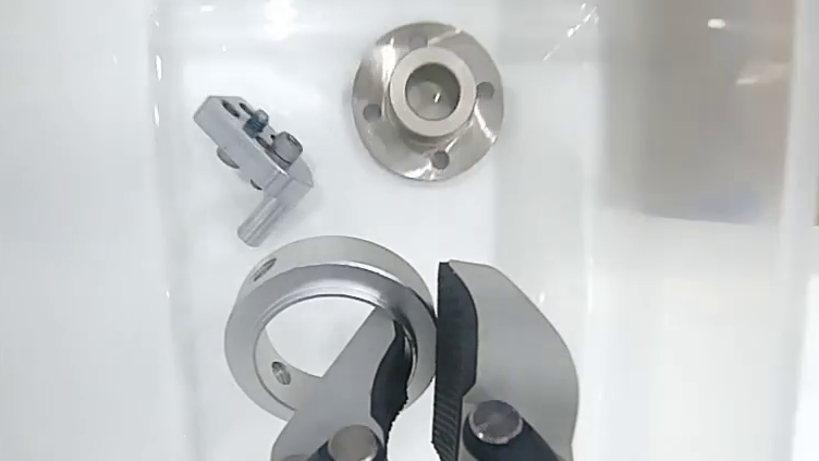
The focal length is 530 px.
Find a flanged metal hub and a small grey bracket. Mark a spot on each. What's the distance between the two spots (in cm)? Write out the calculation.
Flanged metal hub: pixel (425, 99), depth: about 18.5 cm
Small grey bracket: pixel (254, 155), depth: about 17.8 cm
Offset in the image plane: about 6.2 cm
Depth offset = 18.5 - 17.8 = 0.7 cm
Total distance = sqrt(offset in the image plane^2 + depth offset^2) = sqrt(6.2^2 + 0.7^2) = 6.2 cm
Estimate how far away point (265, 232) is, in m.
0.197
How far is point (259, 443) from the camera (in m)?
0.211
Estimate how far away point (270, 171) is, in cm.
18.0
